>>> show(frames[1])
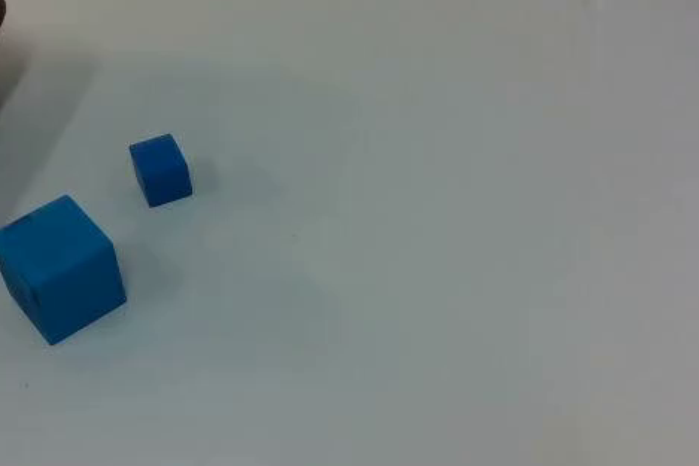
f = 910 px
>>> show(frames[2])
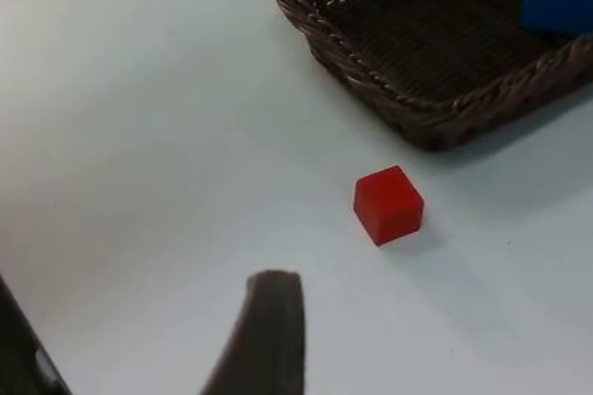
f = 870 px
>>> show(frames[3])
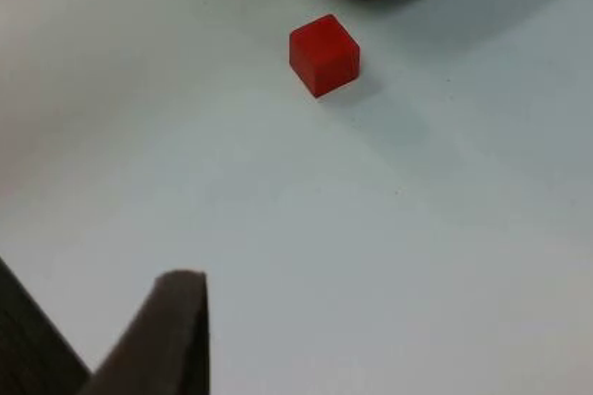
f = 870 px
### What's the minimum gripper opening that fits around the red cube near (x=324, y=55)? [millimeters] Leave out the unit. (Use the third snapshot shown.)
38

